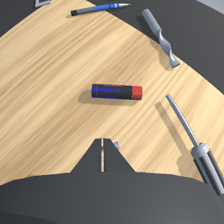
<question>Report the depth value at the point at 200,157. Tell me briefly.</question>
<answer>About 14.6 cm from the camera.</answer>
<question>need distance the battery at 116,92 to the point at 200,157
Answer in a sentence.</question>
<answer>The distance is about 10.3 cm.</answer>
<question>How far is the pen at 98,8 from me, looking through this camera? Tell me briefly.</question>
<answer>20.9 cm or so.</answer>
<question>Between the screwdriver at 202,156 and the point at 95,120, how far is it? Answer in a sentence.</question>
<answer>I get 11.0 cm.</answer>
